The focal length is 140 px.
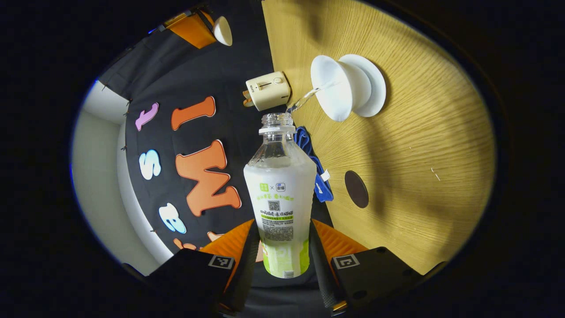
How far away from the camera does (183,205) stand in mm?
635

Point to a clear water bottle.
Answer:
[280,185]

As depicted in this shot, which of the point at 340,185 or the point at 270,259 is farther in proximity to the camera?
the point at 340,185

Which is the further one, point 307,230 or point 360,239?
point 360,239

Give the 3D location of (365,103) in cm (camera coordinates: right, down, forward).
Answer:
(9.2, -7.2, 12.3)

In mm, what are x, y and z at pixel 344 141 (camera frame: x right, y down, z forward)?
(127, -45, 266)

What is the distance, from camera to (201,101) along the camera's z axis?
619 mm

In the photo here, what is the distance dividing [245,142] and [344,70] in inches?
23.59

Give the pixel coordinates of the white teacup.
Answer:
(333, 88)

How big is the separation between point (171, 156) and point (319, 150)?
2.614 feet

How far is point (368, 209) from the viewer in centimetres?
24.4

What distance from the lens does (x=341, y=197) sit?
409mm

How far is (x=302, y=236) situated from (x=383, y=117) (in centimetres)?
17.0

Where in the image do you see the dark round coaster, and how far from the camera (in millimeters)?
(355, 189), 281 millimeters

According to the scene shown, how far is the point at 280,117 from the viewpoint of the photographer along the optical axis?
0.337ft

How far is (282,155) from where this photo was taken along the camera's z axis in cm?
9.9

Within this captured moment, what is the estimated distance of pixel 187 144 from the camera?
636 mm

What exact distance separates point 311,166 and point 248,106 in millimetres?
618

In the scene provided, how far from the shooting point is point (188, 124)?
25.10 inches

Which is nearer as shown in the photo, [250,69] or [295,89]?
[295,89]
